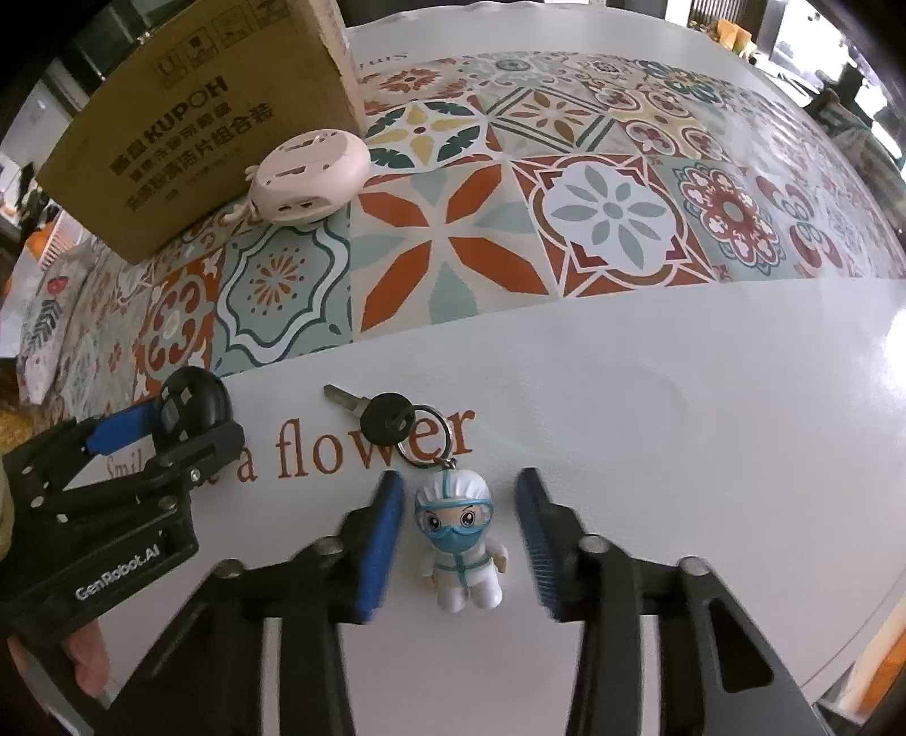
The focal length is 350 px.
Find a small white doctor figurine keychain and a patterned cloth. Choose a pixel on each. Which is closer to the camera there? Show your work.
Small white doctor figurine keychain: pixel (454, 507), depth ≈ 10.2 cm
Patterned cloth: pixel (530, 177), depth ≈ 16.2 cm
Compare the depths: 10.2 < 16.2
Answer: small white doctor figurine keychain
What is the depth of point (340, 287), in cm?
15.7
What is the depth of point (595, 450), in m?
0.13
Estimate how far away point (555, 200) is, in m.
0.16
